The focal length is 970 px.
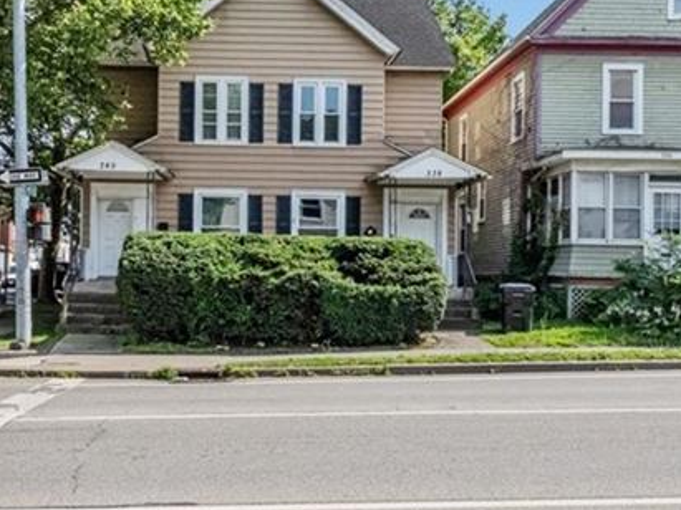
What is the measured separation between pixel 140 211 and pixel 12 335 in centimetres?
473

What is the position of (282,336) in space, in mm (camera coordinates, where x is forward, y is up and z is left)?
(18409, -1538, 1127)

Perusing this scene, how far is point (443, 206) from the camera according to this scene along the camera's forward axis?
25.3 metres

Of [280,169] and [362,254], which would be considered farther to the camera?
[280,169]

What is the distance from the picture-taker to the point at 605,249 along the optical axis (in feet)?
78.1

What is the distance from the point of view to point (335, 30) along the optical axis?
25.0 m

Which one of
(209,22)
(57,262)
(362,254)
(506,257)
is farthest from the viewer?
(57,262)

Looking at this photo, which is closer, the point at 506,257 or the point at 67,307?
the point at 67,307

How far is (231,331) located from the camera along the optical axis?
18311mm

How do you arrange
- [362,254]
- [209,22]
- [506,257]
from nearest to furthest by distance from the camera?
1. [362,254]
2. [209,22]
3. [506,257]

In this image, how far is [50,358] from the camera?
16.9 m

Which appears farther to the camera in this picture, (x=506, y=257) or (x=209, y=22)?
(x=506, y=257)

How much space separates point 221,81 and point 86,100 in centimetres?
359

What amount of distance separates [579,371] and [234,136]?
12218 millimetres

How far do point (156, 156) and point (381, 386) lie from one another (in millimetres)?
12792

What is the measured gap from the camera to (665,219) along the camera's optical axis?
79.8 feet

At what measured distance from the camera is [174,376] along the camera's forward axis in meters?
15.0

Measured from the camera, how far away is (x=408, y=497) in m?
7.12

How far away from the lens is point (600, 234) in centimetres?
2388

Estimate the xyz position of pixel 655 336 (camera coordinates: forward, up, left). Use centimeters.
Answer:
(1916, -152, -593)

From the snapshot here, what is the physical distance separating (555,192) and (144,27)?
1108 centimetres

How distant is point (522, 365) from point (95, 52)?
443 inches

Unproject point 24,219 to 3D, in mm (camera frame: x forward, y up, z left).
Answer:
(18762, 708, 6317)
